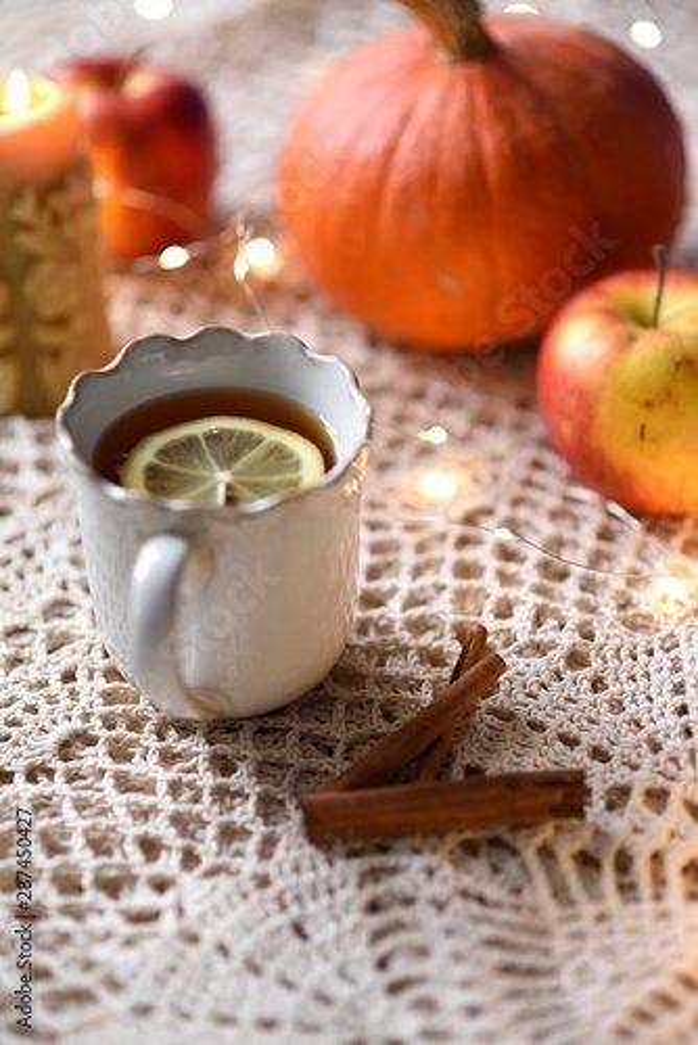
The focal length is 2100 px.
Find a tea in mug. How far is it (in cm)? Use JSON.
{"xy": [207, 408], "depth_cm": 60.8}
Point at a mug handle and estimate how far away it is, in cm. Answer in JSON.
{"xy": [161, 630], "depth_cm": 54.4}
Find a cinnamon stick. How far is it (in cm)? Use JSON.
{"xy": [446, 805], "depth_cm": 56.5}
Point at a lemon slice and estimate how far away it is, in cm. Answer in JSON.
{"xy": [222, 462], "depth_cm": 58.1}
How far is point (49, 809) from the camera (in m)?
0.581
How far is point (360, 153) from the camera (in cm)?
73.2
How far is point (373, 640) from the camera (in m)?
0.634
